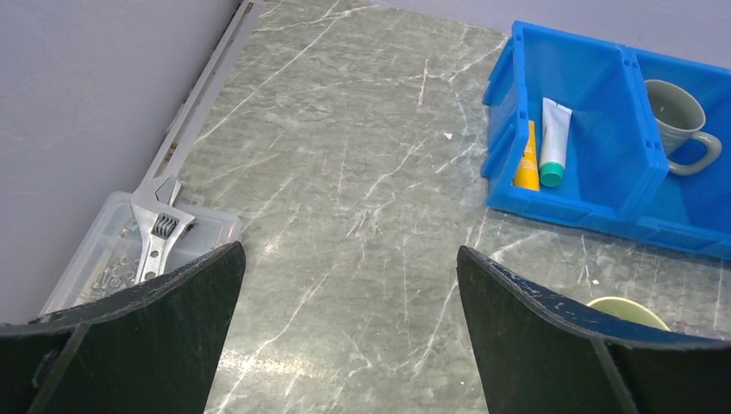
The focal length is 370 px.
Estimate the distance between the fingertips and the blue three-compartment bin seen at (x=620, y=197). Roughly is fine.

40cm

